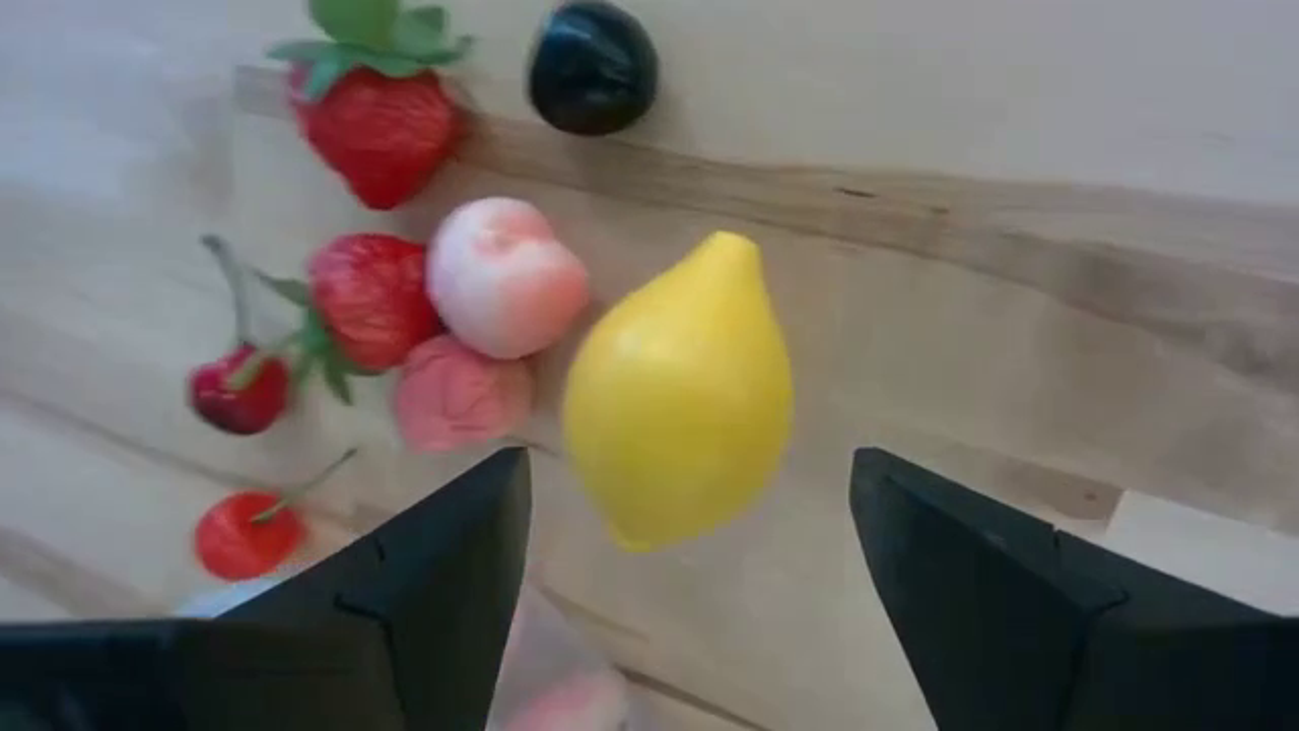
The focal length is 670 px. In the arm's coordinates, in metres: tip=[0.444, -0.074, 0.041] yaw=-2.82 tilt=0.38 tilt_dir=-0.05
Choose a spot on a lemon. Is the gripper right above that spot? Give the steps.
Lemon: at (674, 392)
Spot straight below the gripper: (720, 466)
Error right in the image ≈ -0.007 m
Error up in the image ≈ 0.013 m
Image right, in the arm's axes = (cos(yaw), sin(yaw)) = (cos(-2.82), sin(-2.82)) = (-0.949, -0.316)
Image up, in the arm's axes = (-sin(yaw), cos(yaw)) = (0.316, -0.949)
Move = error right · image right + error up · image up = -0.007 · (-0.949, -0.316) + 0.013 · (0.316, -0.949) = (0.011, -0.010) m
Goal = tip + move = (0.444, -0.074) + (0.011, -0.010) = (0.455, -0.084) m
Length of the move = √(0.011² + (-0.010)²) = 0.015 m
Lined up (within 0.02 m)? 0.015 < 0.02, so yes
